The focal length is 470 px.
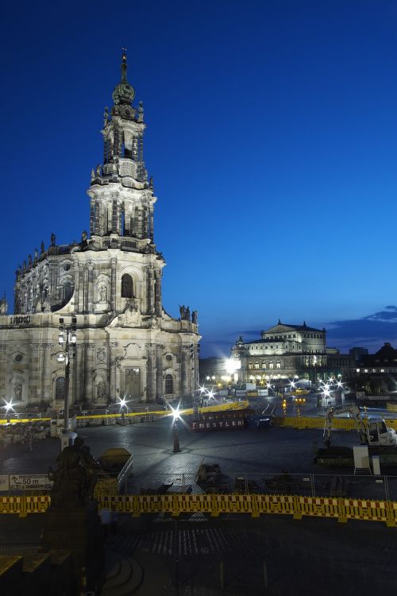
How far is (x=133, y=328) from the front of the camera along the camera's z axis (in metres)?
54.5

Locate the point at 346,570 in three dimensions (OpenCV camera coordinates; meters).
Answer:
(3.71, 6.83, 11.78)

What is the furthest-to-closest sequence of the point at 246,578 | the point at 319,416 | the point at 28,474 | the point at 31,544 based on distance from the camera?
1. the point at 319,416
2. the point at 28,474
3. the point at 31,544
4. the point at 246,578

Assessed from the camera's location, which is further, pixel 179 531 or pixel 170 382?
pixel 170 382

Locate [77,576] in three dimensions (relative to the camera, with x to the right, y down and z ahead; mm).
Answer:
(-2647, 6083, 10289)

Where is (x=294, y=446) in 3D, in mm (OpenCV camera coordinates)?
(6069, 9394, 29859)

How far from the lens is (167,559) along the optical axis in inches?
494

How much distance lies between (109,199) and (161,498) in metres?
47.5

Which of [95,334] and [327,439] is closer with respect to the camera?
[327,439]

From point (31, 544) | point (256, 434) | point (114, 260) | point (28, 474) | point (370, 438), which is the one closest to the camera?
point (31, 544)

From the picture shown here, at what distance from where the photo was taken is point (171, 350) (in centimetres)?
5988

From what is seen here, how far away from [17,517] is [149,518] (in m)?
4.58

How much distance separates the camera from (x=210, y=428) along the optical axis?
38250 millimetres

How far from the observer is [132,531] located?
14.8 m

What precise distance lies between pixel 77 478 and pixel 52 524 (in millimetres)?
1086

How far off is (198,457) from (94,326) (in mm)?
30249

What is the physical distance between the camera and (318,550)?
1304 cm

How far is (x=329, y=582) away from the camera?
36.7ft

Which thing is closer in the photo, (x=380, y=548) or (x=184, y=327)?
(x=380, y=548)

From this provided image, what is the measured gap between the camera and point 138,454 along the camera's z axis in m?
27.2

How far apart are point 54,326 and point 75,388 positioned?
292 inches

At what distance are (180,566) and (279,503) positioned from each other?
5.16 m

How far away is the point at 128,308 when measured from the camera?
54531mm
